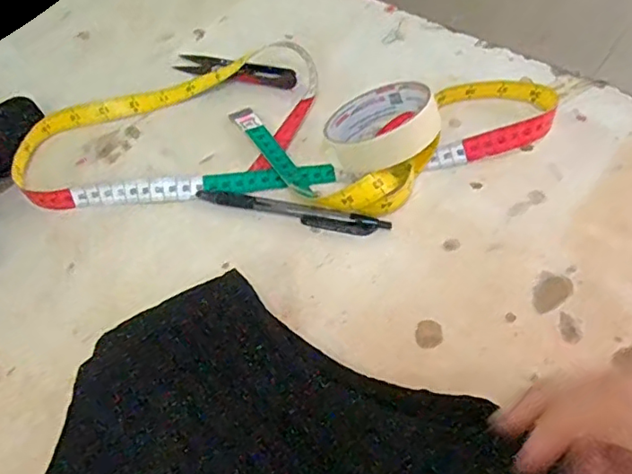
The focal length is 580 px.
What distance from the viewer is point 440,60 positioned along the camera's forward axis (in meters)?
0.503

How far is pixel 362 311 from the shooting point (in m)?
0.370

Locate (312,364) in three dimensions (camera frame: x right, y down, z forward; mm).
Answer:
(-2, 79, 354)

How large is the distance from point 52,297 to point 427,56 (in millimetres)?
361

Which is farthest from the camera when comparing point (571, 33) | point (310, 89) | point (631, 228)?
point (571, 33)

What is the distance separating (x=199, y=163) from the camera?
0.452 meters

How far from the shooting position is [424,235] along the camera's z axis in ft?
1.313

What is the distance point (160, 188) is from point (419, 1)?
1574mm

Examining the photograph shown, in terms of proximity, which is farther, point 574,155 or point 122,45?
point 122,45

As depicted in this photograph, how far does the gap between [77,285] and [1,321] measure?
0.176ft

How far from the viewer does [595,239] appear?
387 mm

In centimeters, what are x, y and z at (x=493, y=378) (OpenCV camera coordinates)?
(10.4, 8.3, 33.8)

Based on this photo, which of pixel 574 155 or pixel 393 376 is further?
pixel 574 155

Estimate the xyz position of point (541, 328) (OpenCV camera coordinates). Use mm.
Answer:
(139, 56, 355)

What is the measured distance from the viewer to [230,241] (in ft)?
1.335

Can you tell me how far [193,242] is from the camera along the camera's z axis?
1.346ft

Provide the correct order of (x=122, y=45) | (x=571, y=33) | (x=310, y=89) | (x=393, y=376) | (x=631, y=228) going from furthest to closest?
(x=571, y=33), (x=122, y=45), (x=310, y=89), (x=631, y=228), (x=393, y=376)

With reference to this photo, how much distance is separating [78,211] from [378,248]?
0.227 meters

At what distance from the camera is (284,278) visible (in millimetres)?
385

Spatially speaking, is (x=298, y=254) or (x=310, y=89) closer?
(x=298, y=254)

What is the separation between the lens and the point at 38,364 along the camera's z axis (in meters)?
0.363

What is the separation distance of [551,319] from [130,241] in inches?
11.38

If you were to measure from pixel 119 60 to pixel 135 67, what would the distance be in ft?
0.071
